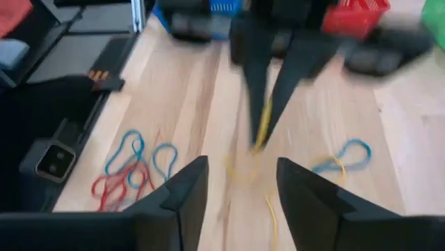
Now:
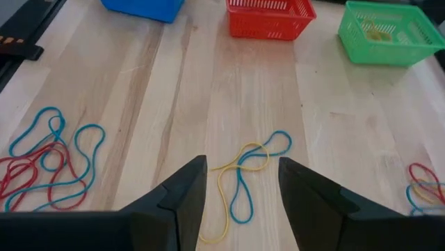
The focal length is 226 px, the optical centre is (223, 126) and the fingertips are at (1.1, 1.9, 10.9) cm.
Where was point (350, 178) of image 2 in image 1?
out of view
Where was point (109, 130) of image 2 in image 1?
[180, 149]
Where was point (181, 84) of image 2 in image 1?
[242, 100]
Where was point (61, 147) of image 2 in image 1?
[142, 166]
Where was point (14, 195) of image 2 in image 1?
[110, 208]
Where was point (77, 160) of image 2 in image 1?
[156, 177]
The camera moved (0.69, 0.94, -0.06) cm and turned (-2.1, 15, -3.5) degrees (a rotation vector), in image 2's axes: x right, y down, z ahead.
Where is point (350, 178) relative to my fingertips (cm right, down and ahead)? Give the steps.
Same point in image 1: out of view, so can't triangulate
Estimated depth ≈ 29.6 cm
Right of the camera ≈ 16.9 cm
Down from the camera ≈ 6.8 cm
From the fingertips = (right, down, depth) - fingertips = (16.9, 6.8, 29.6) - (1.1, 1.9, 10.9) = (15.8, 4.9, 18.7) cm
Would the fingertips close on that exact spot? no
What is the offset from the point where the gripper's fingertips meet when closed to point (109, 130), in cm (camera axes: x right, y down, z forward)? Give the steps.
Same point in image 1: (180, 149)
Lens distortion: small
Corrected for the turn = (180, 149) rotated by (2.1, -15, 3.5) degrees = (113, 138)
Shift in y = 138 - 130 = 8 px, too small to triangulate
Estimated depth ≈ 28.9 cm
Right of the camera = (x - centre x) × depth / focal length = (109 - 223) × 28.9 / 226 = -14.6 cm
Down from the camera = (y - centre y) × depth / focal length = (130 - 126) × 28.9 / 226 = 0.5 cm
From the fingertips = (right, down, depth) - fingertips = (-14.6, 0.5, 28.9) - (1.1, 1.9, 10.9) = (-15.7, -1.4, 18.0) cm
Would the fingertips close on that exact spot? no
